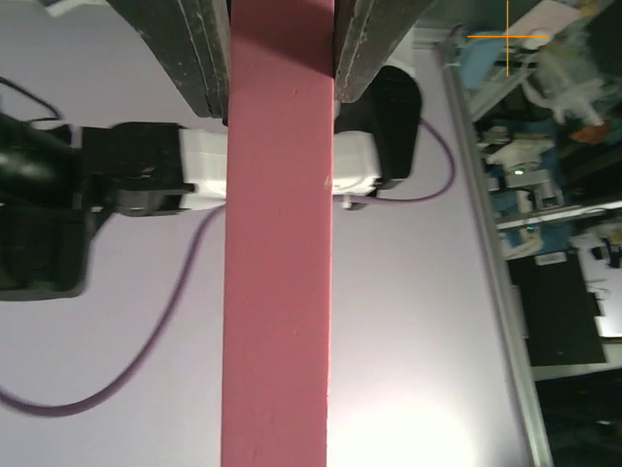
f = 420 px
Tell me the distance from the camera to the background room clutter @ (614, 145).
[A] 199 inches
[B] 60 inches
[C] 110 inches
[C]
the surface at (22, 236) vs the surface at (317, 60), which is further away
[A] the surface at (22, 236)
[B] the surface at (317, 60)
[A]
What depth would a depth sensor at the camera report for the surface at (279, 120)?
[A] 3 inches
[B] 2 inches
[A]
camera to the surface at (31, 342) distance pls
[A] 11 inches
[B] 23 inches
[B]
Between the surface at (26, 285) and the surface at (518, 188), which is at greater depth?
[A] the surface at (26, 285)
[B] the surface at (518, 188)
[B]
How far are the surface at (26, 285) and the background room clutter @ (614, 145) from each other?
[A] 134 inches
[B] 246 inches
[A]
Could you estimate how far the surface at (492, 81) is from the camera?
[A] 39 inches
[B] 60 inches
[A]
